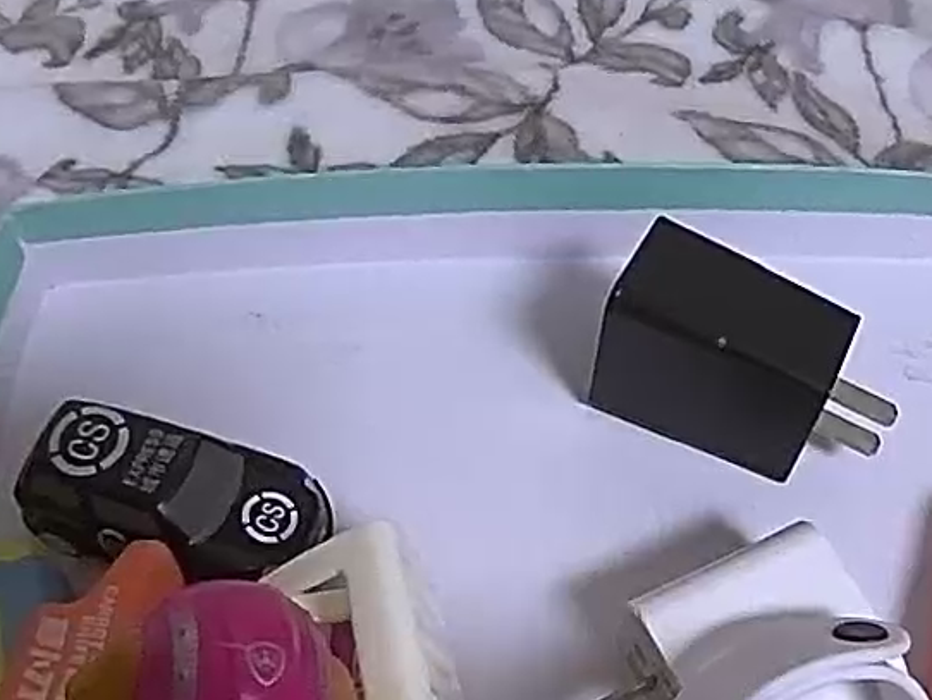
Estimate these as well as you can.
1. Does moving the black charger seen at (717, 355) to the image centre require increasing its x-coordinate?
No.
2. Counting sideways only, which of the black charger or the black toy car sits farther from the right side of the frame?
The black toy car.
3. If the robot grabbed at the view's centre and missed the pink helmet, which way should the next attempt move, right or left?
Left.
